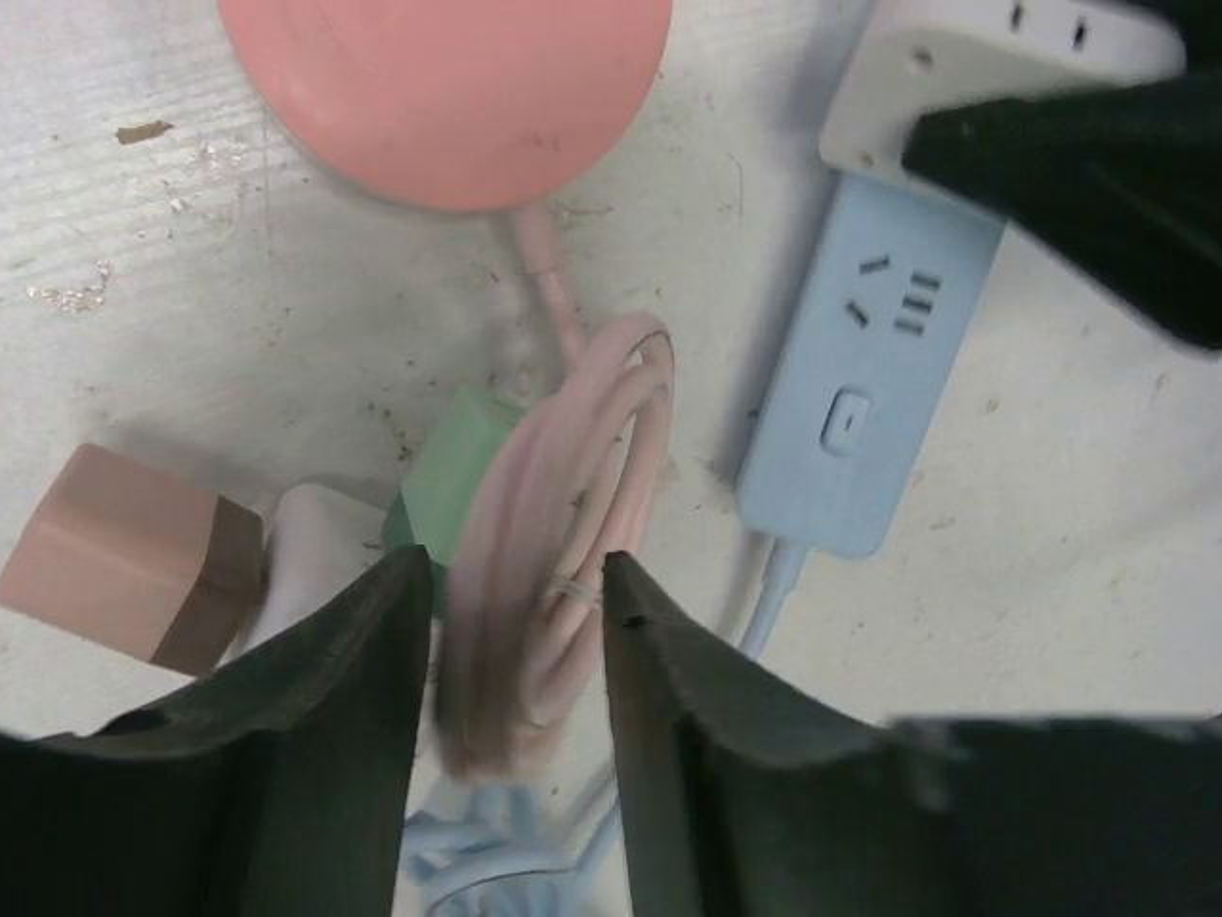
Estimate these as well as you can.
If something struck the white adapter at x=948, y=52 on its right as seen in the photo, would the white adapter move toward the edge or the middle of the frame? The middle
In the image, which direction should the white adapter be nudged to increase its distance from the brown plug, right or left? Right
If you had to point to where the brown plug isn't, would you point left or right of centre? Right
